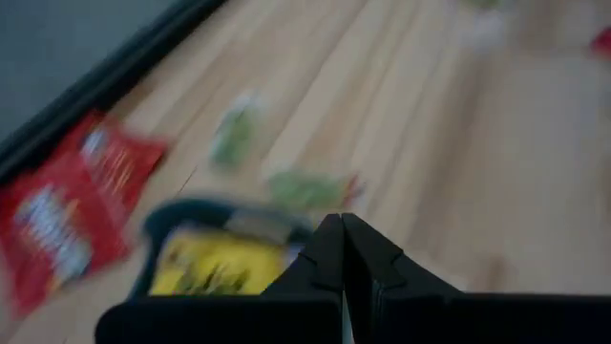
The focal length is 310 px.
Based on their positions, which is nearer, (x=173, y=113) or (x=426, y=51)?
(x=173, y=113)

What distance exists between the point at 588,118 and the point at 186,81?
36.3 centimetres

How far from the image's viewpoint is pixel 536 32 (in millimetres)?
340

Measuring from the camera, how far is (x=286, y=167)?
23.3 centimetres

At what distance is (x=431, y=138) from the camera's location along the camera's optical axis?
0.840ft

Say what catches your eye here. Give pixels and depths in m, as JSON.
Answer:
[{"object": "red packet", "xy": [66, 215], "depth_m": 0.190}]

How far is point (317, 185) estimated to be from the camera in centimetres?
21.6

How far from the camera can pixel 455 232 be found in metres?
0.216

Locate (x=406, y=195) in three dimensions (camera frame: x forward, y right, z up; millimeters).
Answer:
(228, 73, -15)

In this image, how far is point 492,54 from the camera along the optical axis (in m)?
0.314

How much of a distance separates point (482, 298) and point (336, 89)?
0.257 meters

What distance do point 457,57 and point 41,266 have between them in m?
0.375

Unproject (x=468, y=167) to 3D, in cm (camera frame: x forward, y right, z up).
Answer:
(24.4, 12.7, 0.6)

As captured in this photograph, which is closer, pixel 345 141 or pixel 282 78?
pixel 345 141

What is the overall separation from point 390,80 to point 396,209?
130 mm

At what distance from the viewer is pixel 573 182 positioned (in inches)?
9.59

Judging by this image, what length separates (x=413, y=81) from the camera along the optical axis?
0.287 metres

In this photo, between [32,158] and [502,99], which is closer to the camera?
[32,158]
